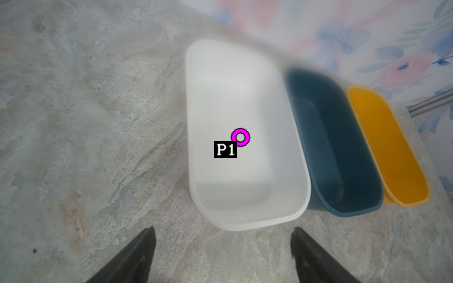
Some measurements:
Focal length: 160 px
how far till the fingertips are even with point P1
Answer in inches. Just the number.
7.4
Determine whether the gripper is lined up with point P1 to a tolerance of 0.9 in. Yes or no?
No
